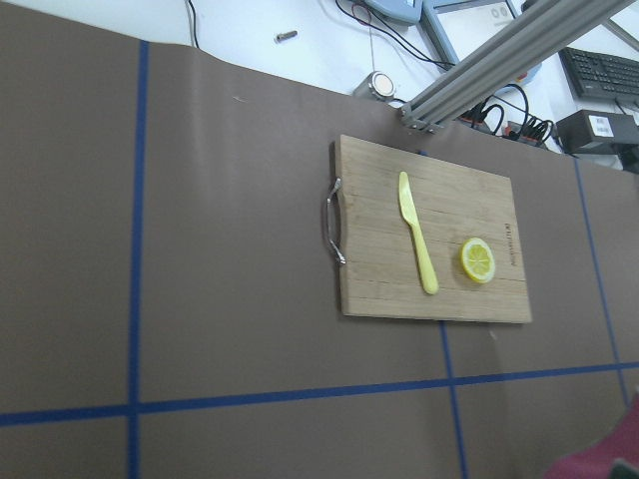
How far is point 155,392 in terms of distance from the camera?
1.473ft

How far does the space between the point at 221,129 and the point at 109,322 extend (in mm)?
252

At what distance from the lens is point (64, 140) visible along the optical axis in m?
0.47

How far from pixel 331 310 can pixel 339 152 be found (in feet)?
0.68

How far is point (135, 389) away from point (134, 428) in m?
0.04

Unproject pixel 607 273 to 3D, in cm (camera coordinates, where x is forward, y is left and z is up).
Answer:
(85.8, -53.3, -5.9)

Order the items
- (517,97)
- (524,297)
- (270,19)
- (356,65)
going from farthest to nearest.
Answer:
(517,97) → (356,65) → (270,19) → (524,297)

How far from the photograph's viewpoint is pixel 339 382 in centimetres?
54.4

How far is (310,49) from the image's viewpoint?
0.78 metres

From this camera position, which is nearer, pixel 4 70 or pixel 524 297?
pixel 4 70

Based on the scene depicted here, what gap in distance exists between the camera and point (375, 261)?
59.2cm

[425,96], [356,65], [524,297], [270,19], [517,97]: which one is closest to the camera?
[425,96]

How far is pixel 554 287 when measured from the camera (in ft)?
2.54

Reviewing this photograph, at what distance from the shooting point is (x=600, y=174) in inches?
36.81

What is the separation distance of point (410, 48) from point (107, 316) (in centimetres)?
74.5

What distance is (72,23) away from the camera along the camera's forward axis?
497 millimetres

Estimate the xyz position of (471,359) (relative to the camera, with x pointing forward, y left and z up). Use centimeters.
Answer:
(64.9, -21.2, -16.4)

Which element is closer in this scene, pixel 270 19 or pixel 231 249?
pixel 231 249

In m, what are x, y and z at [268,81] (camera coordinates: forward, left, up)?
(0.600, 0.067, 0.208)

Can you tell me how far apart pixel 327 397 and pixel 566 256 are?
0.53 m

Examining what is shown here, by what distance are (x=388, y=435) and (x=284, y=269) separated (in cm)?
23.6

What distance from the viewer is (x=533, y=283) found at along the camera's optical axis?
75.2 cm

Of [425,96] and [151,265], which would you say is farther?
[425,96]
